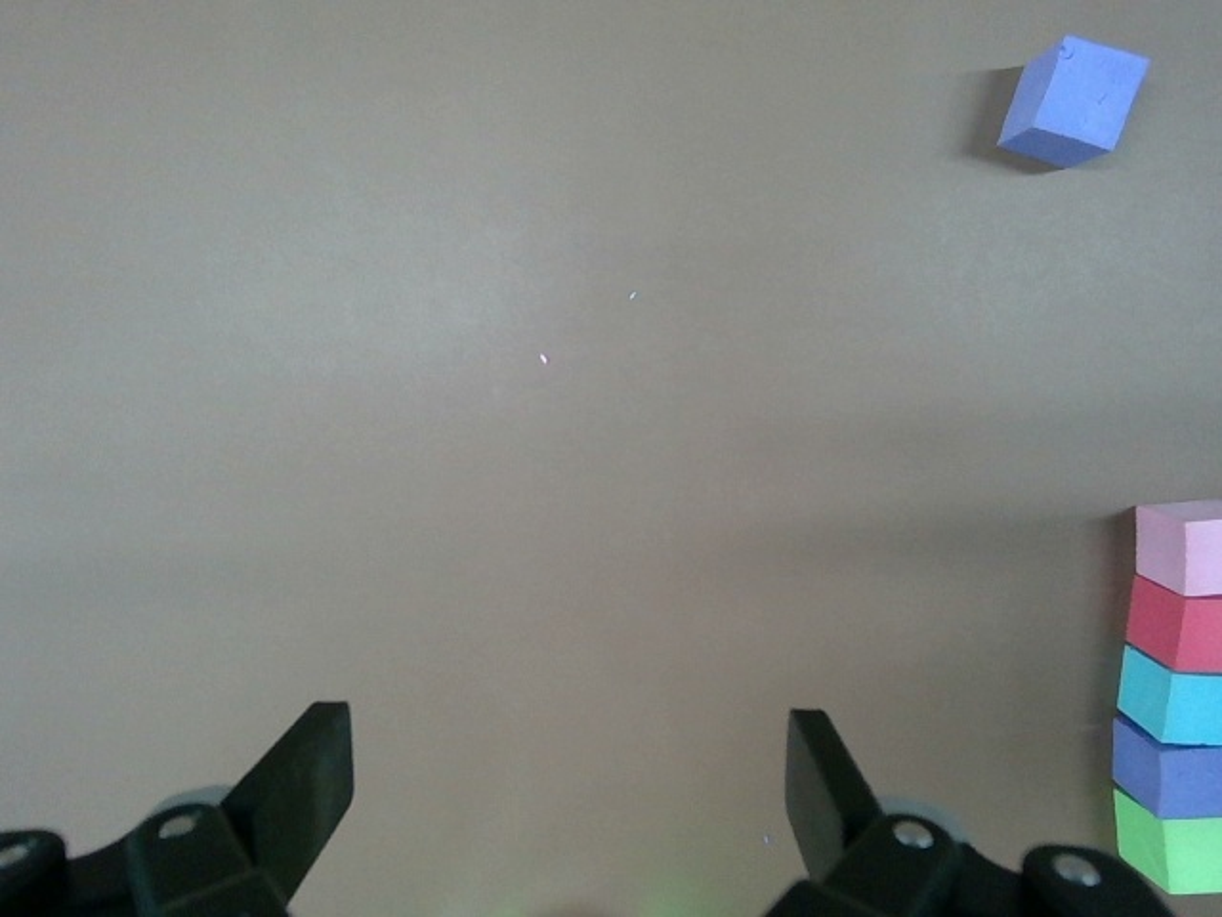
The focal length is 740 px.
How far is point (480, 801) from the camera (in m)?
0.686
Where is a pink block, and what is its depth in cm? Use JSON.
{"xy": [1177, 533], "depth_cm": 56.4}
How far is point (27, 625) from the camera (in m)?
0.679
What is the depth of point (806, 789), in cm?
14.0
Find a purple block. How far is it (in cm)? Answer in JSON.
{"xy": [1173, 782], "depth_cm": 58.6}
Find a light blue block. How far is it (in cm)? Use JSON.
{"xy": [1075, 94], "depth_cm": 50.8}
